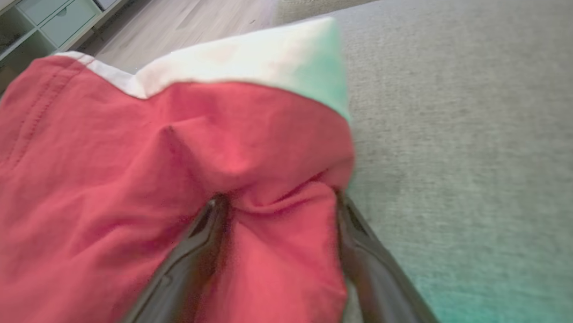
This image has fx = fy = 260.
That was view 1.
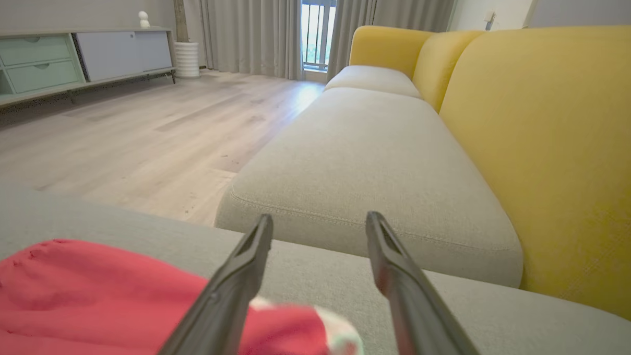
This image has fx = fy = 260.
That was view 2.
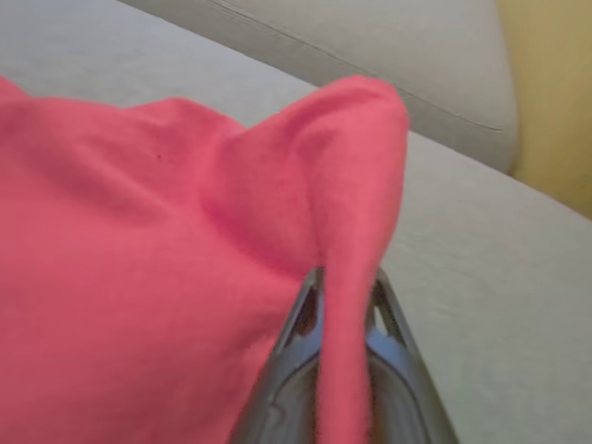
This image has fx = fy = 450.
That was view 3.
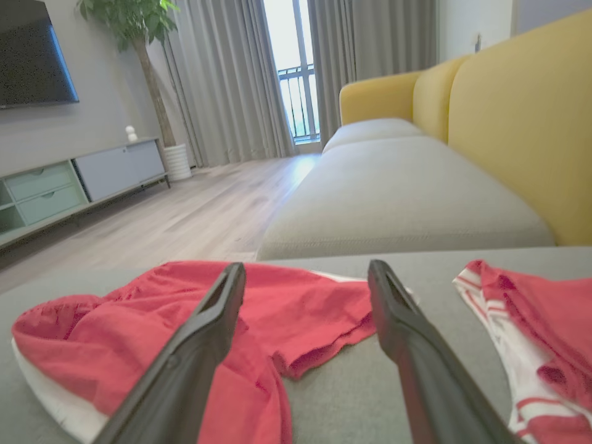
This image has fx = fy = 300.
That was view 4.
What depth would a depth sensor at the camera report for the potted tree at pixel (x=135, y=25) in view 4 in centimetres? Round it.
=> The depth is 289 centimeters.
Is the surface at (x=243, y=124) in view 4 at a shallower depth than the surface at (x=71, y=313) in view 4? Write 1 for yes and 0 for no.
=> 0
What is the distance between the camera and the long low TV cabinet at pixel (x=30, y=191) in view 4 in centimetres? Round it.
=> 182 centimeters or so.
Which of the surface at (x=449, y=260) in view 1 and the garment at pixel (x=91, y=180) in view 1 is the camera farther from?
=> It's the garment at pixel (x=91, y=180) in view 1.
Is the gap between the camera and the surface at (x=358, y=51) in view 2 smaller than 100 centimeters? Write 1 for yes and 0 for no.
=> 0
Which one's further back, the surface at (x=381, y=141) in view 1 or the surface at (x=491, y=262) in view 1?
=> The surface at (x=381, y=141) in view 1 is the farther one.
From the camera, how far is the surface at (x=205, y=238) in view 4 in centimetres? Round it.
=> The camera is 162 centimeters from the surface at (x=205, y=238) in view 4.
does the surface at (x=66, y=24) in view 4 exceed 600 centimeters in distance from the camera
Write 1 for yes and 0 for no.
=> 0
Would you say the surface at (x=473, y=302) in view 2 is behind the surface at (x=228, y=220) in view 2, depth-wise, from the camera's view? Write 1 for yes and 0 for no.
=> 0
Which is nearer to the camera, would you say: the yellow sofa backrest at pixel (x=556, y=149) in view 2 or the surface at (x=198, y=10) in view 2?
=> The yellow sofa backrest at pixel (x=556, y=149) in view 2 is in front.
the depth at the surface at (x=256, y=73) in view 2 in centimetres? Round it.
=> The surface at (x=256, y=73) in view 2 sits about 353 centimeters away.
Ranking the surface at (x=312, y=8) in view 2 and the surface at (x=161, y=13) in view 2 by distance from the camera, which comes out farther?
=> Farther: the surface at (x=312, y=8) in view 2
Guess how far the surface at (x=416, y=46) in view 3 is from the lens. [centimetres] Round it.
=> Its depth is about 48 centimeters.
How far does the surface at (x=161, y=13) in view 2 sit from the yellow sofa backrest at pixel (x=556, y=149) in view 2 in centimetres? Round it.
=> Straight line: 348 centimeters.
